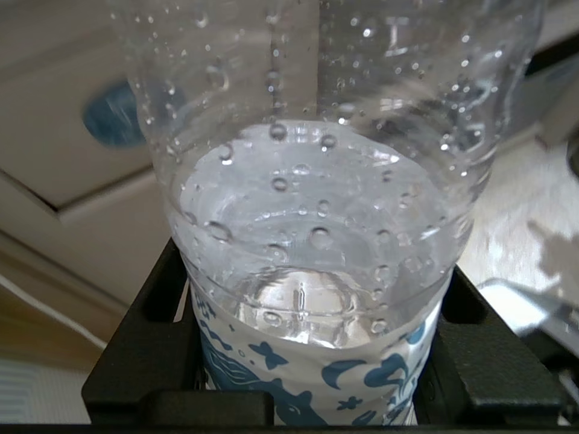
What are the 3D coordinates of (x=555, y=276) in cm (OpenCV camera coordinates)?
(63.1, 14.2, 97.4)

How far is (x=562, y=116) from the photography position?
3.516 ft

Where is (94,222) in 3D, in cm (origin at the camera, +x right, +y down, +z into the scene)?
(-25.4, 0.7, 49.4)

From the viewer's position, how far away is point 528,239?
1.017 meters

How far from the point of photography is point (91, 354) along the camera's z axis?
66.3 centimetres

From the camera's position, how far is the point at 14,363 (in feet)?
1.545

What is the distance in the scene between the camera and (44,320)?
1.746 feet

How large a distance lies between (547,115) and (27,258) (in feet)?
4.092

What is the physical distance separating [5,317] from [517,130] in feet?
4.054

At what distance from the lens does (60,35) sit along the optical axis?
0.284m

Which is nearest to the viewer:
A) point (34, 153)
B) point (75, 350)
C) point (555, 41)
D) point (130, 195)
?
point (34, 153)

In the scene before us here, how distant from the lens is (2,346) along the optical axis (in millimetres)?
448

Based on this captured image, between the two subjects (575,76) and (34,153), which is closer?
(34,153)

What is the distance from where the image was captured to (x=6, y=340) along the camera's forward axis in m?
0.457

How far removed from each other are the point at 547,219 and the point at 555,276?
15.3cm

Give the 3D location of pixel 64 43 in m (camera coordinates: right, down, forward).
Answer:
(-0.173, -0.134, 0.292)

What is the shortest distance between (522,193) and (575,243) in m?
0.169

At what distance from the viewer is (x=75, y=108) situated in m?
0.351

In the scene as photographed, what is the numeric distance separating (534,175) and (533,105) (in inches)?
7.67

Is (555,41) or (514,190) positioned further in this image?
(514,190)

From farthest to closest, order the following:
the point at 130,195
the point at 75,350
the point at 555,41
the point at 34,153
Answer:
the point at 555,41 → the point at 75,350 → the point at 130,195 → the point at 34,153

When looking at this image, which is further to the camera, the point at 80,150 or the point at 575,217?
the point at 575,217

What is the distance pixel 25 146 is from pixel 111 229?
18.7 cm
